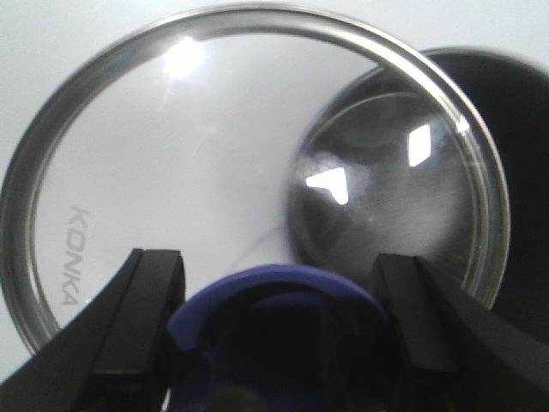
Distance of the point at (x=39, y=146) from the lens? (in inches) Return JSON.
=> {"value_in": 6.3}
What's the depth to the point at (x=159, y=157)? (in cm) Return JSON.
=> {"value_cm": 29.0}
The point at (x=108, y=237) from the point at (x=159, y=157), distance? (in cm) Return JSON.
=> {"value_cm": 6.6}
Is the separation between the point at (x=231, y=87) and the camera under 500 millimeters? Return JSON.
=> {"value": true}
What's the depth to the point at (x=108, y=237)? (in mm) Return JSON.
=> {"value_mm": 294}
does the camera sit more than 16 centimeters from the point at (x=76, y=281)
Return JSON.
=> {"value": true}
